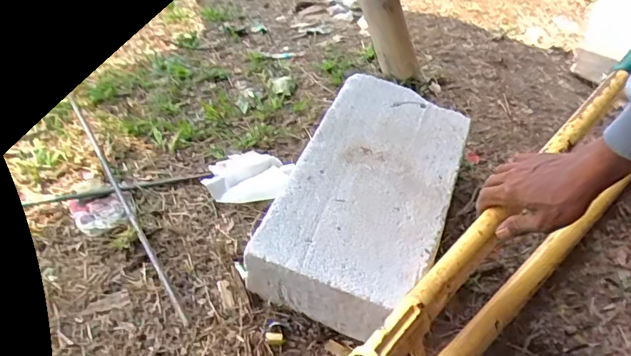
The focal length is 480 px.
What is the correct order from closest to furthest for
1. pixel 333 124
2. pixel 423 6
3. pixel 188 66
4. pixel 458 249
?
pixel 458 249 < pixel 333 124 < pixel 188 66 < pixel 423 6

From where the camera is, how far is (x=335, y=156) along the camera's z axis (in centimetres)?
62.9

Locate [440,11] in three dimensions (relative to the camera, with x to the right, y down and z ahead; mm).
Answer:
(315, -417, 1217)

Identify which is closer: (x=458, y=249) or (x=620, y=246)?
(x=458, y=249)

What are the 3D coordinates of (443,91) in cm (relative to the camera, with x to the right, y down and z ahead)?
(24.2, -16.2, 91.5)

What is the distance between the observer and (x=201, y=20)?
1.107m

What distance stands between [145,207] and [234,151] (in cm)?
16.2

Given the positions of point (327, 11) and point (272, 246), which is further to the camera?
point (327, 11)

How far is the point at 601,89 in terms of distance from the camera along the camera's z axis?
2.387 feet

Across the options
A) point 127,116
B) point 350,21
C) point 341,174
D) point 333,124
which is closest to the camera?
point 341,174

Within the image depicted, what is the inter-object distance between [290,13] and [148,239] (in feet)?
2.338

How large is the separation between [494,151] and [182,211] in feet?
1.672

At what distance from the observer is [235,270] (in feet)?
1.946

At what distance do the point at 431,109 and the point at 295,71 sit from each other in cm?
33.3

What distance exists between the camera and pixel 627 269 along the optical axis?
2.183 feet

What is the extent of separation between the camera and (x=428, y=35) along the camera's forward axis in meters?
1.099

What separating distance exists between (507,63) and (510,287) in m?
0.598

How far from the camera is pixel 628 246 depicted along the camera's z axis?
691 millimetres

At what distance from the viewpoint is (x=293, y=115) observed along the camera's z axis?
2.733 feet

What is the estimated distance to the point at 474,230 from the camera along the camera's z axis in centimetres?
54.0

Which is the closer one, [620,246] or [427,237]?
[427,237]

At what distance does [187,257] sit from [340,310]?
212 millimetres

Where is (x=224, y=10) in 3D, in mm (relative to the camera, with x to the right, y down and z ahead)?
(-215, -395, 1143)
